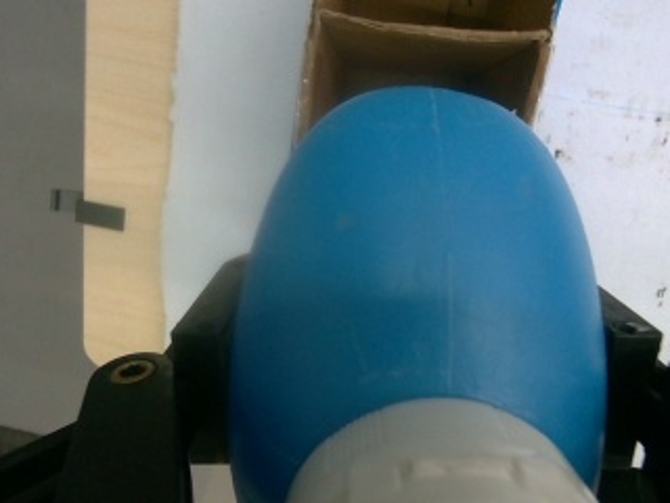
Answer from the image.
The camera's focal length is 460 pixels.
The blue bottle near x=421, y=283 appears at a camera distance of 6.6 cm.
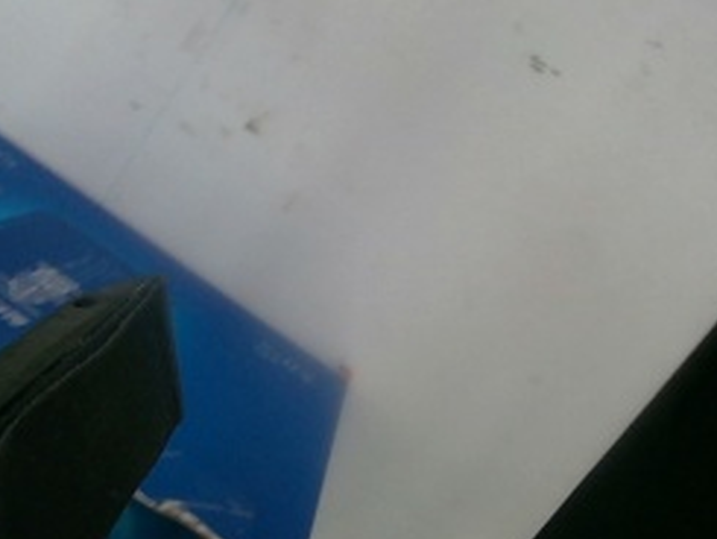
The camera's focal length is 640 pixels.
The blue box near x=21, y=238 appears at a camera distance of 25.4 cm.
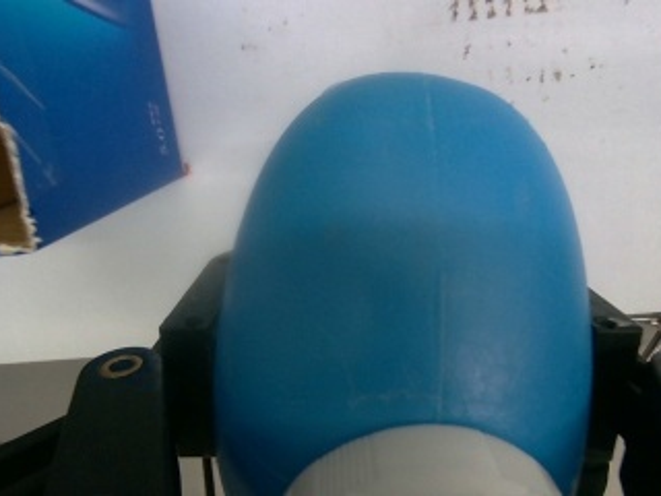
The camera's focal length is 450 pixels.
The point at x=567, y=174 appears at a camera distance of 31.6 cm.
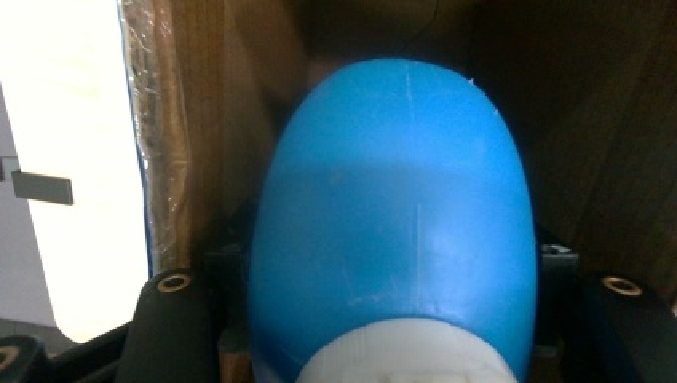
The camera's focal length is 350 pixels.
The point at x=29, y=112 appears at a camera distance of 24.3 cm.
